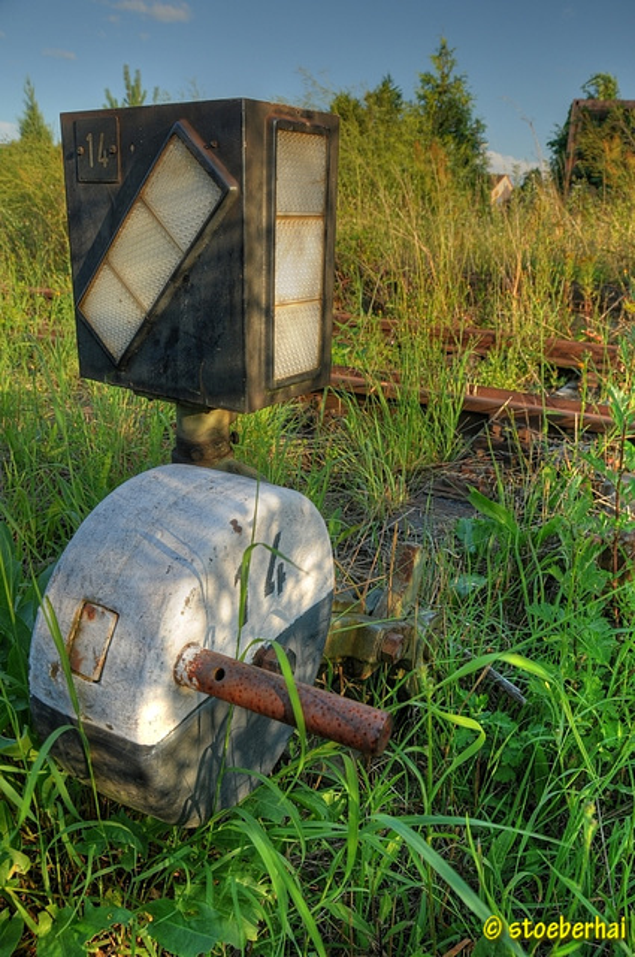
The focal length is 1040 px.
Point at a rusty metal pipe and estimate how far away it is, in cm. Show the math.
Position in the image: (278, 700)
Endpoints: (177, 661), (389, 737)
Apparent span = √((389 - 177)² + (737 - 661)²) = 225 px
Real span ≈ 21.6 cm
Distance = focal length × real span / apparent span = 1040 × 21.6 / 225 = 99.8 cm
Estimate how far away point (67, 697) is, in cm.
107.7
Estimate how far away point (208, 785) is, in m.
1.153
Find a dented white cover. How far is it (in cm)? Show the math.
Position in the image: (174, 591)
Endpoints: (33, 696), (305, 498)
Apparent span = √((305 - 33)² + (696 - 498)²) = 336 px
Real span ≈ 35.1 cm
Distance = focal length × real span / apparent span = 1040 × 35.1 / 336 = 108.6 cm
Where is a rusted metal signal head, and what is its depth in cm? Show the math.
Position in the image: (202, 247)
Endpoints: (181, 103), (229, 408)
Apparent span = √((229 - 181)² + (408 - 103)²) = 309 px
Real span ≈ 35.6 cm
Distance = focal length × real span / apparent span = 1040 × 35.6 / 309 = 119.8 cm
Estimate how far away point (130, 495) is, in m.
1.142
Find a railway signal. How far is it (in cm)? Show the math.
Position in the image: (191, 531)
Endpoints: (186, 824), (209, 106)
Apparent span = √((209 - 186)² + (824 - 106)²) = 718 px
Real span ≈ 79.5 cm
Distance = focal length × real span / apparent span = 1040 × 79.5 / 718 = 115.2 cm
